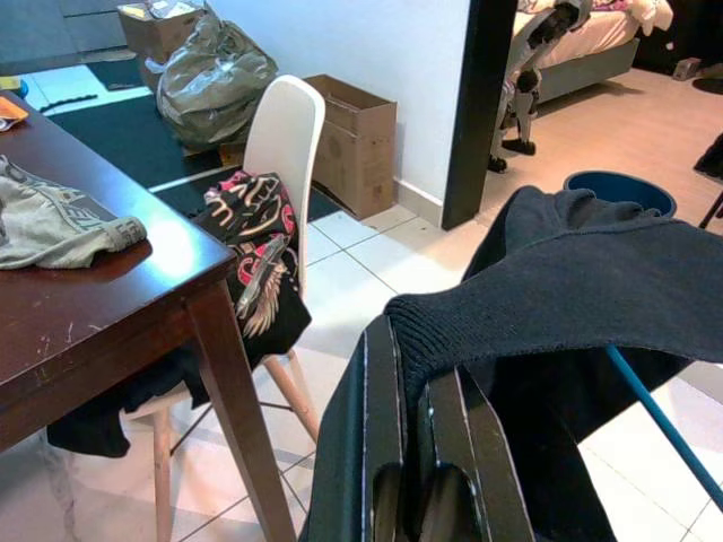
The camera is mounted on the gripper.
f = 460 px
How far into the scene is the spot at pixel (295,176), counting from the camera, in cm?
70.5
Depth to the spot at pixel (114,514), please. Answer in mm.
895
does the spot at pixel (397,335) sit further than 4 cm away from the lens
Yep
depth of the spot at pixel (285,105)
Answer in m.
0.723
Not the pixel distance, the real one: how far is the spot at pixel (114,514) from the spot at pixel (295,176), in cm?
76.1
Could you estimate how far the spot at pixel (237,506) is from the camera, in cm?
90.3
